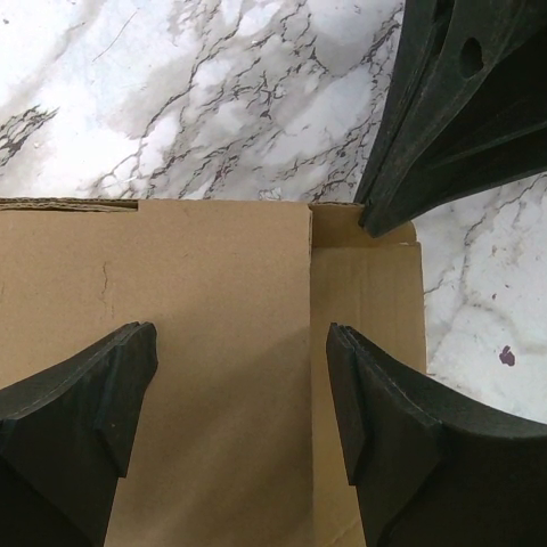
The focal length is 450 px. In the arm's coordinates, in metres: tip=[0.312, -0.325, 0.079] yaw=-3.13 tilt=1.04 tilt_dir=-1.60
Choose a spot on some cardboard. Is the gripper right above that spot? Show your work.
Cardboard: pixel (6, 285)
Going straight down, the gripper lands at: (236, 336)
Gap right in the image: about -0.079 m
Gap up in the image: about 0.017 m
Image right, in the arm's axes = (cos(yaw), sin(yaw)) = (cos(-3.13), sin(-3.13)) = (-1.000, -0.012)
Image up, in the arm's axes = (-sin(yaw), cos(yaw)) = (0.012, -1.000)
Move = gap right * image right + gap up * image up = -0.079 * (-1.000, -0.012) + 0.017 * (0.012, -1.000) = (0.079, -0.016) m
Goal = tip + move = (0.312, -0.325) + (0.079, -0.016) = (0.391, -0.341) m
Length of the move = sqrt(0.079^2 + (-0.016)^2) = 0.081 m
Lined up (within 0.02 m)? 0.081 >= 0.02, so no
